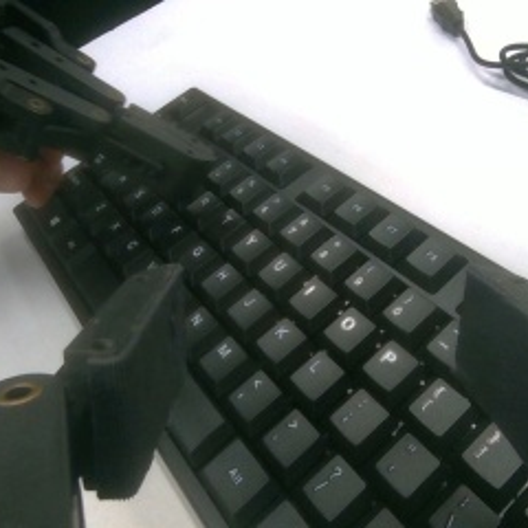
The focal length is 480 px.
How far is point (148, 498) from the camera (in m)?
0.164
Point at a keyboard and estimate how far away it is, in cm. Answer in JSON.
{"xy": [328, 432], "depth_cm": 14.6}
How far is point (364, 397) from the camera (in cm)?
14.7
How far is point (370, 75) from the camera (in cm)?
29.2
